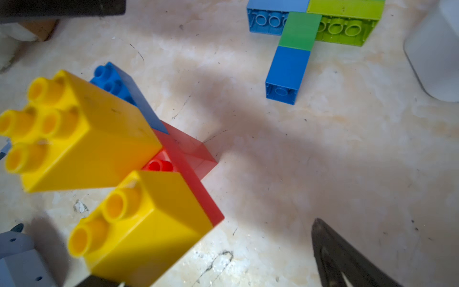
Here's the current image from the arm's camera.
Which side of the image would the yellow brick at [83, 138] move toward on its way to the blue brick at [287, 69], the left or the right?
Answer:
right
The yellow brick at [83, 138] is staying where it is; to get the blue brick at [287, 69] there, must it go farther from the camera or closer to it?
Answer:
closer
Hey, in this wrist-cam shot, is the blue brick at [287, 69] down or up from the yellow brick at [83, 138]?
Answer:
up
